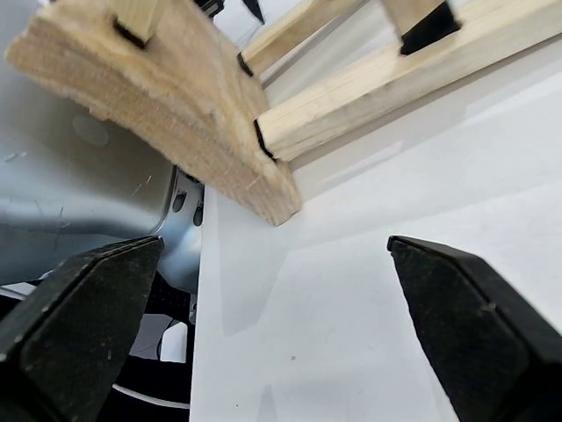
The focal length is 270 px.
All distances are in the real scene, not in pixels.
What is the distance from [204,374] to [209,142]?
13.2 cm

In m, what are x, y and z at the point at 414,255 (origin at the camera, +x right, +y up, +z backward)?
(0.043, -0.008, -0.083)

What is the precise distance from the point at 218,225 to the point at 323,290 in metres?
0.12

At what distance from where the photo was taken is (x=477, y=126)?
0.13m

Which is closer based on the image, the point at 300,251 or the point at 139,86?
the point at 139,86

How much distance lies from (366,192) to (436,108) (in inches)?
2.32

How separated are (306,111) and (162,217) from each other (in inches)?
5.53

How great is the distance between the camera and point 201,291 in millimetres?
197

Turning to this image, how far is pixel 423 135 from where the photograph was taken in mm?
144

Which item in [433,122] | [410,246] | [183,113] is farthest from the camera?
[433,122]

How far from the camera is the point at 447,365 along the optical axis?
67 mm

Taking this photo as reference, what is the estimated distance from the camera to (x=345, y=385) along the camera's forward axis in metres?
0.11

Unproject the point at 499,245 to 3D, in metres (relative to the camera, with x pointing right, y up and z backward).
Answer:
(0.087, -0.007, -0.104)

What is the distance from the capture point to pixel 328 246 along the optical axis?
14.9cm

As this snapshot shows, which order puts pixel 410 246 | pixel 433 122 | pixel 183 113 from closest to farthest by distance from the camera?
pixel 410 246
pixel 183 113
pixel 433 122

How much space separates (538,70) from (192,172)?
0.17 metres

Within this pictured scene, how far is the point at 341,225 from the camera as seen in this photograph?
15.1cm

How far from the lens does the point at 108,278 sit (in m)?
0.07

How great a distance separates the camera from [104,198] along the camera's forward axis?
18.3 cm

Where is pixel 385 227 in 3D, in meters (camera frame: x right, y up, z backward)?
(0.054, 0.000, -0.135)

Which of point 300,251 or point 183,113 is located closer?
point 183,113

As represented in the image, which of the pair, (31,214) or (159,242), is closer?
(159,242)
